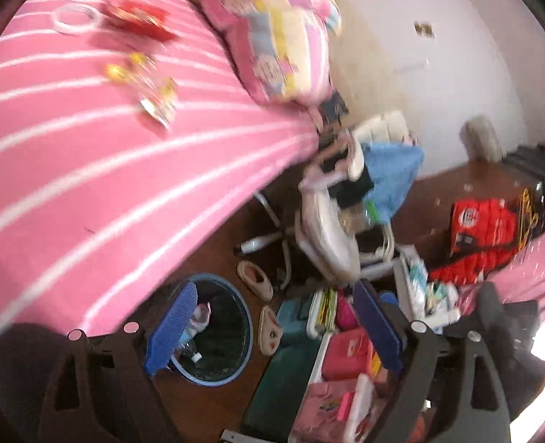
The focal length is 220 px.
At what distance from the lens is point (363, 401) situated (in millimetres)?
481

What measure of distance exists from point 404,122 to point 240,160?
1.20 meters

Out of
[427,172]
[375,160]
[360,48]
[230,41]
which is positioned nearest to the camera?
[230,41]

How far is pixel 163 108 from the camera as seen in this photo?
0.810 ft

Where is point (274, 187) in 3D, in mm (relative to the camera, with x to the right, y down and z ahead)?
(12, -225, 1455)

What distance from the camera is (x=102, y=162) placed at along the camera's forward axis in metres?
0.17

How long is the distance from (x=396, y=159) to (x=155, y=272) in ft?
4.21

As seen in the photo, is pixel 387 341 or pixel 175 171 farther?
pixel 175 171

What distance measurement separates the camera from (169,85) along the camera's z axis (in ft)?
0.82

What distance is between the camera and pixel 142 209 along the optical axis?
0.23 metres

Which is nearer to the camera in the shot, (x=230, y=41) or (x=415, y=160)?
(x=230, y=41)

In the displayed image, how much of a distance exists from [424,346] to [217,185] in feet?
1.21

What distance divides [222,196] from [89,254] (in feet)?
0.89

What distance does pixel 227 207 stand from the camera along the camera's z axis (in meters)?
0.45

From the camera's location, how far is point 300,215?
925 mm

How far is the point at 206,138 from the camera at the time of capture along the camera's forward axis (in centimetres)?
34.3

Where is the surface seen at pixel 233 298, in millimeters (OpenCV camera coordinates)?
(-104, 206, 558)

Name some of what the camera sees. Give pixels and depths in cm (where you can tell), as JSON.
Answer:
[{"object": "clear wrapper", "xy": [150, 89]}, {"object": "red package", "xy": [484, 229]}, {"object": "ring", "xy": [73, 19]}, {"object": "red wrapper", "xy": [139, 19]}, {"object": "white office chair", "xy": [326, 218], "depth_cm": 84.0}, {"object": "blue trash bin", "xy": [218, 329], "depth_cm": 58.3}]
